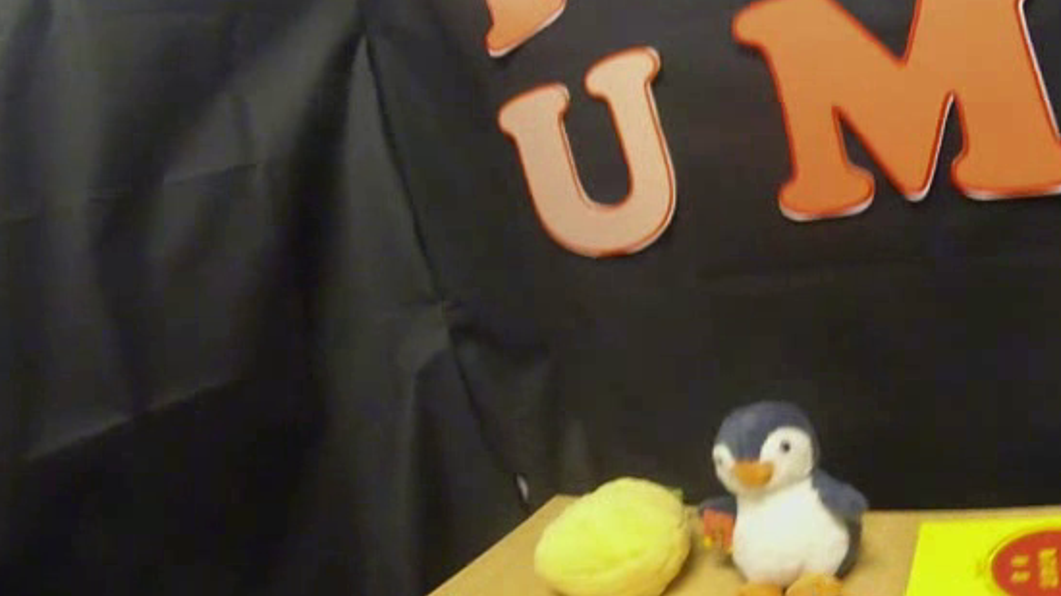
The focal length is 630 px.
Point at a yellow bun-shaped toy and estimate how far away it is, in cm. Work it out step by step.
Position in the image: (618, 539)
Endpoints: (537, 542), (689, 542)
Apparent size = 689 - 537 = 152 px
Real size ≈ 15.6 cm
Depth = focal length × real size / apparent size = 630 × 15.6 / 152 = 64.7 cm
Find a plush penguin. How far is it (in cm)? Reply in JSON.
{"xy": [789, 519], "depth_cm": 55.7}
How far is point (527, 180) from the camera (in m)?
0.977
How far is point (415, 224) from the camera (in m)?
1.146
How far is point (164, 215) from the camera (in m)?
0.799
